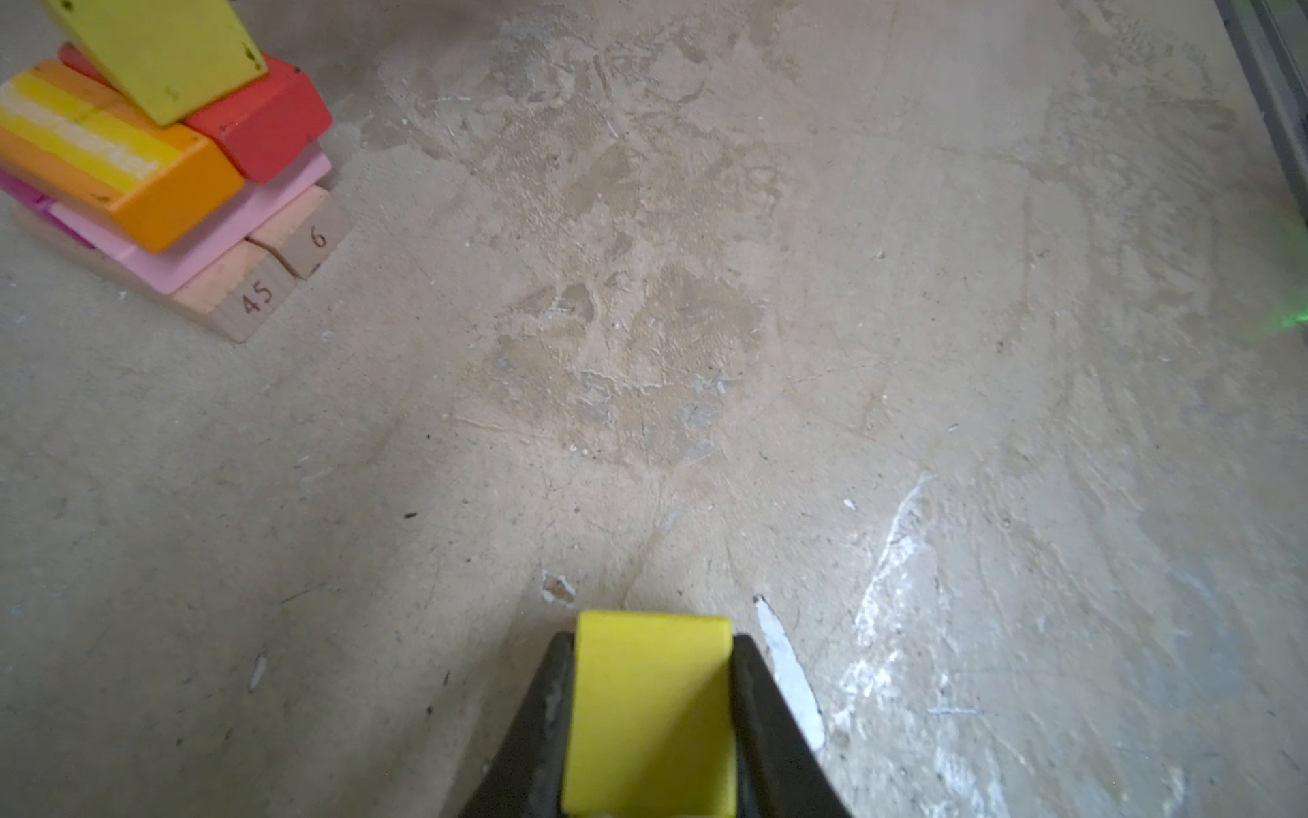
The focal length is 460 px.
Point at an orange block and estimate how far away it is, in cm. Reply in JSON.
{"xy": [147, 177], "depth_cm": 10.7}
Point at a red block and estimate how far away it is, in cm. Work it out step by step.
Position in the image: (270, 117)
Endpoints: (224, 152), (310, 81)
Apparent span = sqrt((310 - 224)**2 + (152 - 81)**2) = 112 px
Actual span ~ 2.9 cm
Distance = focal length * actual span / apparent span = 460 * 2.9 / 112 = 11.9 cm
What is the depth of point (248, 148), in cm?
11.9
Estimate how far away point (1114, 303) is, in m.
0.170
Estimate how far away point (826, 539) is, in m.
0.129
